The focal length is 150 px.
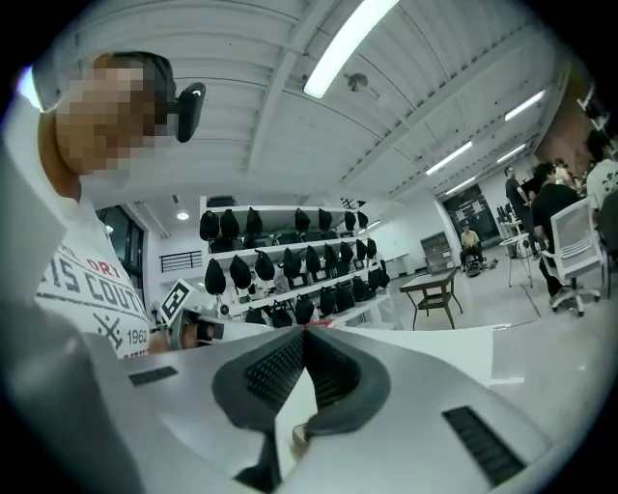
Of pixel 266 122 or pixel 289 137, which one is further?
pixel 289 137

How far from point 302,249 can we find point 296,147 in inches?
61.51

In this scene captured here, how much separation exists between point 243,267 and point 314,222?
1028 mm

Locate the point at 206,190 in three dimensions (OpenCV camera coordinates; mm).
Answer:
(-1713, -1015, 2007)

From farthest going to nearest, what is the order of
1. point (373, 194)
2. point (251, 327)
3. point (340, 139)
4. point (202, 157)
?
point (373, 194) > point (340, 139) > point (202, 157) > point (251, 327)

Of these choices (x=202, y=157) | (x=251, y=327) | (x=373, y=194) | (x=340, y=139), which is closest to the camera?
(x=251, y=327)

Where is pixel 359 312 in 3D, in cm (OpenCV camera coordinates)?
(54.4, 66.0, 148.0)

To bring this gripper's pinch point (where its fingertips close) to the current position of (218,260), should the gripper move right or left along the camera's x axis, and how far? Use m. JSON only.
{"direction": "left", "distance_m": 0.689}

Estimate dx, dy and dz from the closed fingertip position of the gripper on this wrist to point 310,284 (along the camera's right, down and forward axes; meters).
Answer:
(0.013, 0.288, 1.400)

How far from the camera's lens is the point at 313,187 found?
8.621ft

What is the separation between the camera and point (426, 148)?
2130 millimetres

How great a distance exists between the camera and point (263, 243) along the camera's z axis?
4.548ft

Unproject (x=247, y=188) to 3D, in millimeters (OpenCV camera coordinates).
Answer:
(-1078, -1098, 2300)

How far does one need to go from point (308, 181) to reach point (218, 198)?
70.52 inches

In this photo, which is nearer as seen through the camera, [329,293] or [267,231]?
[329,293]

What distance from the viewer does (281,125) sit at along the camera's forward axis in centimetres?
144.6

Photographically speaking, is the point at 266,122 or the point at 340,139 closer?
the point at 266,122

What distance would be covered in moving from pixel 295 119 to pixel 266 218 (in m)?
1.309

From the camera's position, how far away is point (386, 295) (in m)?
1.748

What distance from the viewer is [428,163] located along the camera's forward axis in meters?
2.629

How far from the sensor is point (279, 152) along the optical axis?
1.845m

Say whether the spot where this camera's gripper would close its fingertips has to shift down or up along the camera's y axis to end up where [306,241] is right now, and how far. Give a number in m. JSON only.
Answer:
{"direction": "up", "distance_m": 0.164}

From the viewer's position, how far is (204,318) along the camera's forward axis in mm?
155

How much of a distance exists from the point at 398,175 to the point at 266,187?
3072mm

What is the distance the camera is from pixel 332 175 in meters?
2.631

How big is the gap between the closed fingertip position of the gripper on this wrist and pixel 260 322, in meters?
0.985

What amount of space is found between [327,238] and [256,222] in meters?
0.922
